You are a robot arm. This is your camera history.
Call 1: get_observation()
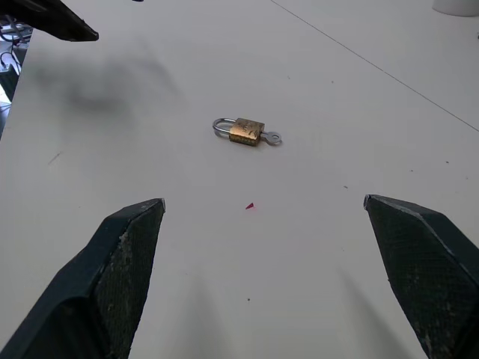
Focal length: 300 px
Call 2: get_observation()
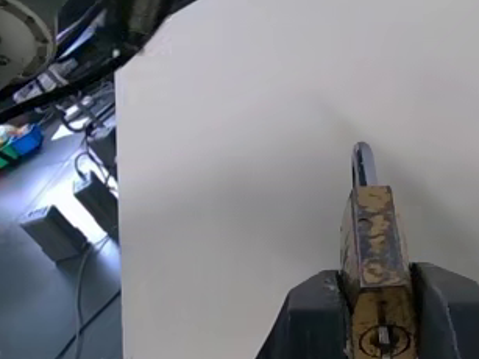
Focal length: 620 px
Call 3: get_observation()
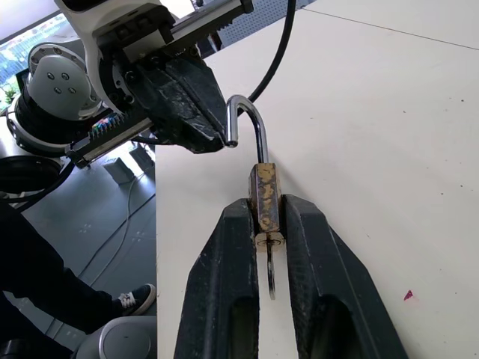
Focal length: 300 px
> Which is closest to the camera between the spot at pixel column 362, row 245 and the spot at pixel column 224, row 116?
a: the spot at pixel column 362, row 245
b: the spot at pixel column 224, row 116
b: the spot at pixel column 224, row 116
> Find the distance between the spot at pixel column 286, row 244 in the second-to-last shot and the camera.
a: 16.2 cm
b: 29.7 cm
b: 29.7 cm
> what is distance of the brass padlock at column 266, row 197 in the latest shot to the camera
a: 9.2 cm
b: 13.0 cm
a: 9.2 cm
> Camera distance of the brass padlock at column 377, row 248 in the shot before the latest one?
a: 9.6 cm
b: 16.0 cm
a: 9.6 cm
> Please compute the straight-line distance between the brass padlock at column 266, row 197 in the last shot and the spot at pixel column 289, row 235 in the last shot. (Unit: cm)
1.5 cm
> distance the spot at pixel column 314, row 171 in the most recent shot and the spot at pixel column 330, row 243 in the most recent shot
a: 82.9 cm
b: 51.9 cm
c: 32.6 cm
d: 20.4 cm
d: 20.4 cm
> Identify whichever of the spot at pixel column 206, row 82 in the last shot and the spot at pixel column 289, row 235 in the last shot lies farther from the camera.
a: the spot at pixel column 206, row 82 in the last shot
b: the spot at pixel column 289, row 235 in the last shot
a: the spot at pixel column 206, row 82 in the last shot
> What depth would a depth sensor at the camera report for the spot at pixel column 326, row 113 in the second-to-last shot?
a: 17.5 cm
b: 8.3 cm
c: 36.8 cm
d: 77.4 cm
c: 36.8 cm
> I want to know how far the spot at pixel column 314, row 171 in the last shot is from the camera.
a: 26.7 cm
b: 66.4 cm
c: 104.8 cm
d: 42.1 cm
a: 26.7 cm
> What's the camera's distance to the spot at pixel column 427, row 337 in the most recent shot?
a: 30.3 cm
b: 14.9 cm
b: 14.9 cm
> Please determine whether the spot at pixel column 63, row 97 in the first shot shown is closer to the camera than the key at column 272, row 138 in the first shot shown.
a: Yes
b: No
b: No
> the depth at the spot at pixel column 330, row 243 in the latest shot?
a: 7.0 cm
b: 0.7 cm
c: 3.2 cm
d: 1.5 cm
a: 7.0 cm
